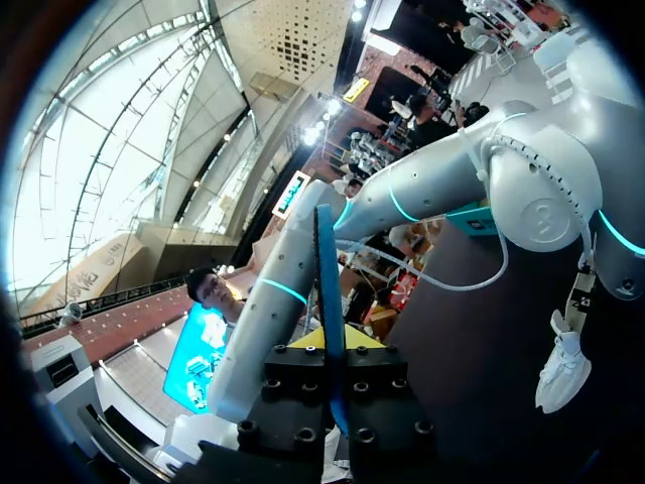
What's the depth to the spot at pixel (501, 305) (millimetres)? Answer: The spot at pixel (501, 305) sits about 430 mm away.
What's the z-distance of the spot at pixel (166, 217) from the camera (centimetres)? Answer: It's about 414.3 cm away.
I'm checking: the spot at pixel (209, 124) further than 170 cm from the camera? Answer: Yep.
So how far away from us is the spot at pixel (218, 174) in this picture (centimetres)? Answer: It's 529.9 cm away.
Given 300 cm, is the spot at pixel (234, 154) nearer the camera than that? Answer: Nope.
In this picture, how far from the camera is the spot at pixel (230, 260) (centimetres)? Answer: Roughly 716.7 cm from the viewpoint.
